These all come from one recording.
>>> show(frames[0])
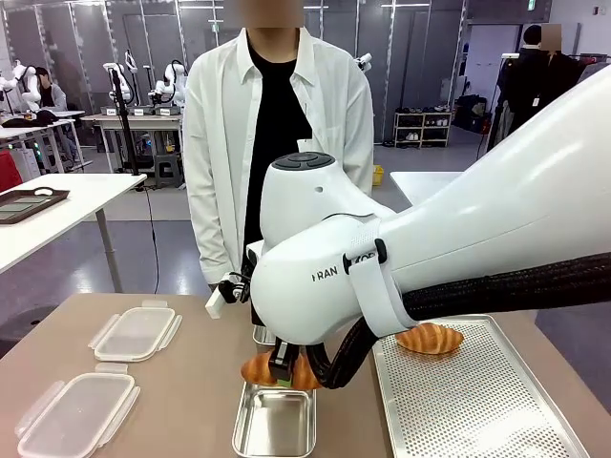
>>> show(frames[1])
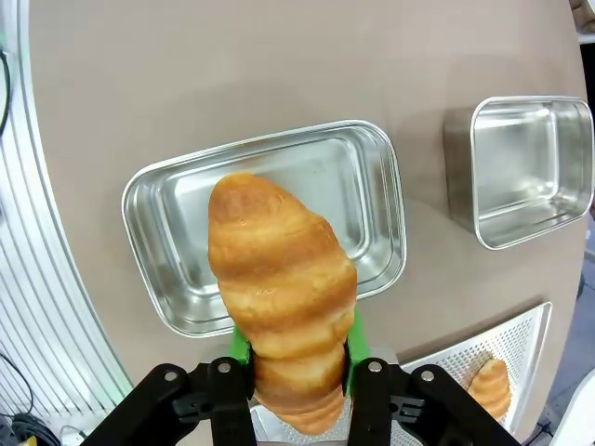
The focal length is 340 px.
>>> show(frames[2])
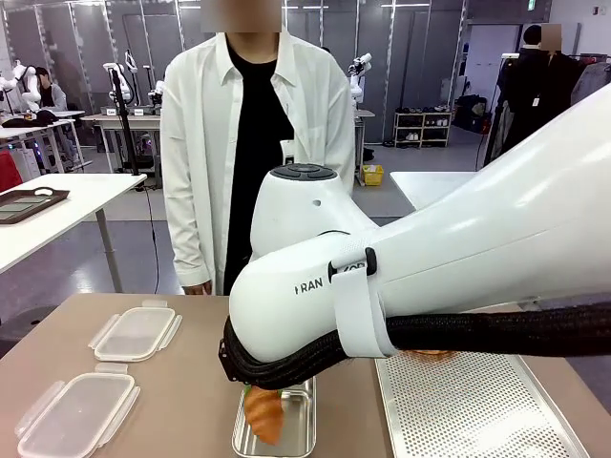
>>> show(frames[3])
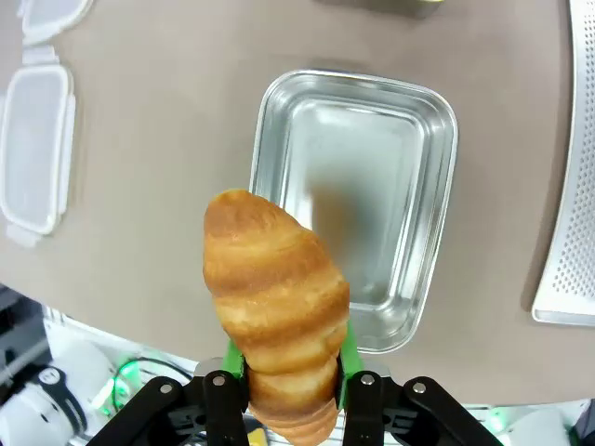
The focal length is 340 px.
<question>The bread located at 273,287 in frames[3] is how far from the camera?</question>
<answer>10.6 cm.</answer>
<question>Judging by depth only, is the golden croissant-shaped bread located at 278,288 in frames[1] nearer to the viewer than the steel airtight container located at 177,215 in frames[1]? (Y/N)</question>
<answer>Y.</answer>
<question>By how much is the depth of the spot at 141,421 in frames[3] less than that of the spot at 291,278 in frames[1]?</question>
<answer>3.1 cm.</answer>
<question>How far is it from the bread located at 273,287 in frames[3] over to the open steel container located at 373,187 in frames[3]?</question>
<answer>17.4 cm.</answer>
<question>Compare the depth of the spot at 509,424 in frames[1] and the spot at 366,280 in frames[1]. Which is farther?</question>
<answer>The spot at 509,424 in frames[1].</answer>
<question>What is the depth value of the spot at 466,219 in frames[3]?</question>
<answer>25.6 cm.</answer>
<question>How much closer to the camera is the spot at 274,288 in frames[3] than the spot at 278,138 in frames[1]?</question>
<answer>10.7 cm.</answer>
